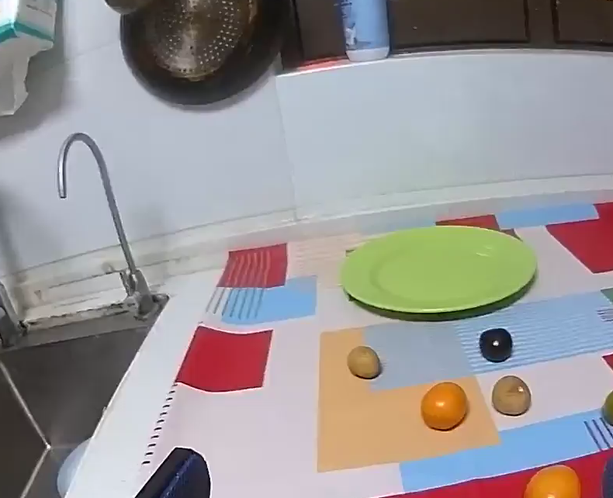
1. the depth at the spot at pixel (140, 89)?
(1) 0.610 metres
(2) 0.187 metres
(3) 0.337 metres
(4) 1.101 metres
(1) 0.610 metres
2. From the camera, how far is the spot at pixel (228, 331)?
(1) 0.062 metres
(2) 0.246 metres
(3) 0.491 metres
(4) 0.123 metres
(3) 0.491 metres
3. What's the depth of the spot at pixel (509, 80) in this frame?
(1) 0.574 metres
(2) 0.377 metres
(1) 0.574 metres
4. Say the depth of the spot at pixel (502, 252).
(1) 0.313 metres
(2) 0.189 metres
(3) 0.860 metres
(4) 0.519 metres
(4) 0.519 metres
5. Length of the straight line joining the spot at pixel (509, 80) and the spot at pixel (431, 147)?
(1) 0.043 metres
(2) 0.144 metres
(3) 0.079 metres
(2) 0.144 metres
